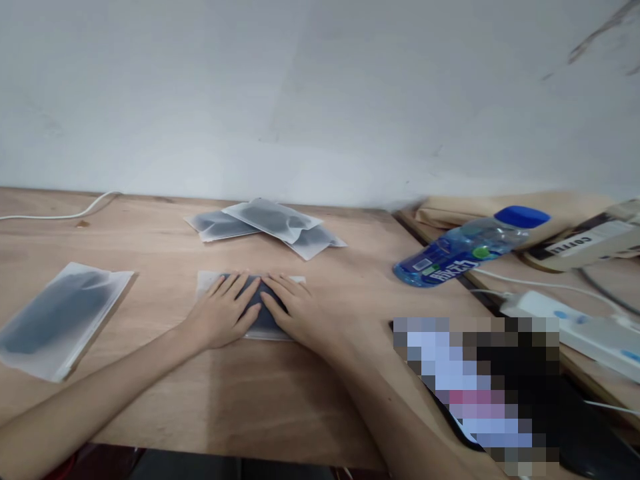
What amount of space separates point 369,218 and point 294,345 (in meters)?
0.47

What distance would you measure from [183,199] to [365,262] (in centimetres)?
48.4

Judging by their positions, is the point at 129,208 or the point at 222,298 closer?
the point at 222,298

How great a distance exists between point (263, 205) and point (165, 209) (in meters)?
0.25

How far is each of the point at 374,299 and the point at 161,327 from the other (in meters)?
0.36

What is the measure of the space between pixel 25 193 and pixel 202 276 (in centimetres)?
59.1

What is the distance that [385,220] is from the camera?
0.69 meters

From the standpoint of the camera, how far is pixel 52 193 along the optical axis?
1.075 ft

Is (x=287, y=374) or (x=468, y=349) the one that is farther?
(x=468, y=349)

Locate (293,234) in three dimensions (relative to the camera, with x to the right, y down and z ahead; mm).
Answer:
(-48, -15, 448)

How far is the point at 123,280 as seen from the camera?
259 mm

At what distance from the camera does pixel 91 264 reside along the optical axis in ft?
0.87

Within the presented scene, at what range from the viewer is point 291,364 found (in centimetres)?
30.1

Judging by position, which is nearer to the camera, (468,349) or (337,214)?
(468,349)

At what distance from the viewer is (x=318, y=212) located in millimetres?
634

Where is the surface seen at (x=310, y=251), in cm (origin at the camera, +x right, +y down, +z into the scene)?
(-1.8, 3.2, 46.7)

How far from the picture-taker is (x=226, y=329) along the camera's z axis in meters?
0.27

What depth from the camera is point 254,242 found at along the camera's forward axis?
17.82 inches

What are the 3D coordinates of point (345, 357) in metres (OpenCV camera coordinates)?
(0.024, 0.178, 0.290)

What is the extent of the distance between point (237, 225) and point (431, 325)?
1.235ft

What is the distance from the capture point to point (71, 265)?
0.766 feet
